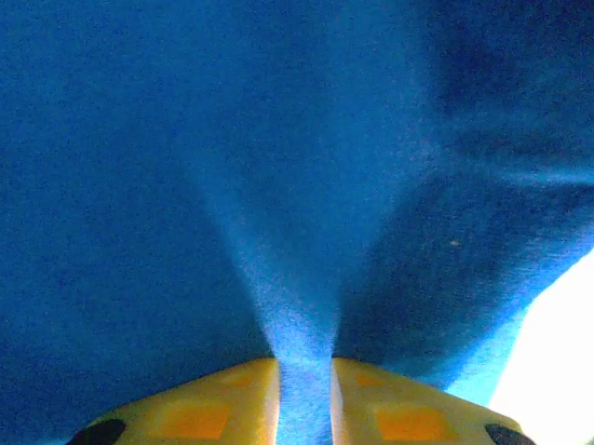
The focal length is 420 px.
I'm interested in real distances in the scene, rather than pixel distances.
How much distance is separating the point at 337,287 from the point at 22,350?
0.185ft

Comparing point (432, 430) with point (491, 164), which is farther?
point (491, 164)

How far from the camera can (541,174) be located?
3.70 inches

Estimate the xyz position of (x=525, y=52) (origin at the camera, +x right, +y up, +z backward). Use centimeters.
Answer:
(4.5, 3.3, -8.1)

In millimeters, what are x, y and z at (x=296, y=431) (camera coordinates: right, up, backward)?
(0, -51, -103)

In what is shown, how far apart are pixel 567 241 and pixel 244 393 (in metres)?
0.088

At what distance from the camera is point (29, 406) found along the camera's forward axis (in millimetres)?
69

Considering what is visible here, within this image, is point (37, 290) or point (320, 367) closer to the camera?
point (37, 290)

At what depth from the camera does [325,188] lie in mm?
77

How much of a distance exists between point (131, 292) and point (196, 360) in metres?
0.020

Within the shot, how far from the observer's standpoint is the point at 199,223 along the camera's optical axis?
69 millimetres

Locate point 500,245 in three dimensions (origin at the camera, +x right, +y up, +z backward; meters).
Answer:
(0.048, -0.006, -0.099)

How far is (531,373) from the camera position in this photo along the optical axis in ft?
0.666

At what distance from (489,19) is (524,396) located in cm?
21.3

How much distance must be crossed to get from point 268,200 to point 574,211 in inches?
3.05

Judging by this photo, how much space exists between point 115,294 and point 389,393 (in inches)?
1.93

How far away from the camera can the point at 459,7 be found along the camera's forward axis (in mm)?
70

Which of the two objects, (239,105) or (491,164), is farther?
(491,164)

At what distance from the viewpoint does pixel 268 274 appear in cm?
7.9

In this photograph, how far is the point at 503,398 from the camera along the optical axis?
201 millimetres

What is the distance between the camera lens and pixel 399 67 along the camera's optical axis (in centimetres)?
7.2
